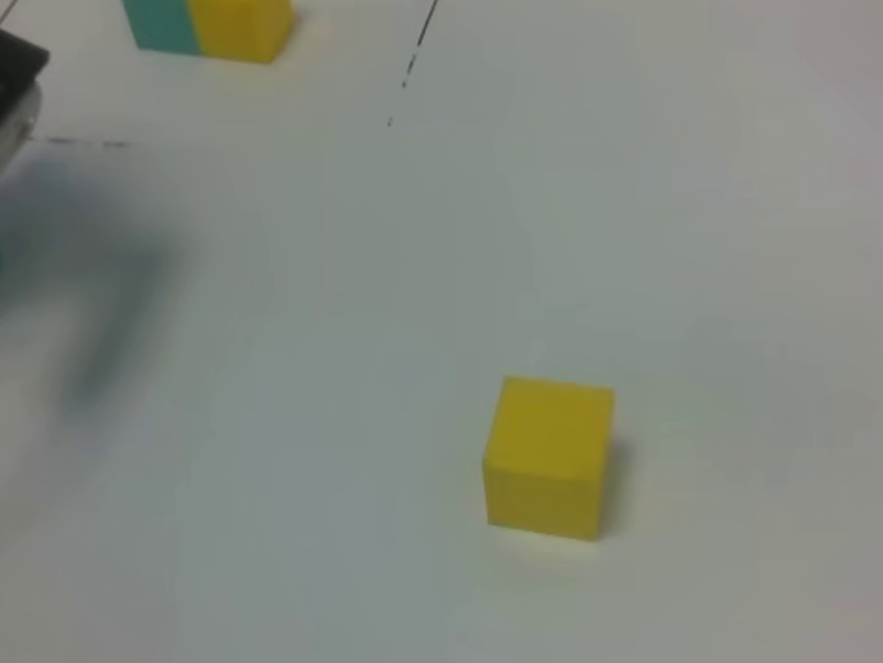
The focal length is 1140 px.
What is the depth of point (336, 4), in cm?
63.1
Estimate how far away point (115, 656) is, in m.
0.395
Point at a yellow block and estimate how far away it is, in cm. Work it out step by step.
Location: (552, 428)
Edge pixels: (535, 530), (556, 383)
Apparent size = √((556 − 535)² + (530 − 383)²) = 148 px
Actual size ≈ 5.3 cm
Depth = focal length × actual size / apparent size = 1140 × 5.3 / 148 = 40.8 cm
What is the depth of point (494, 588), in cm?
39.7
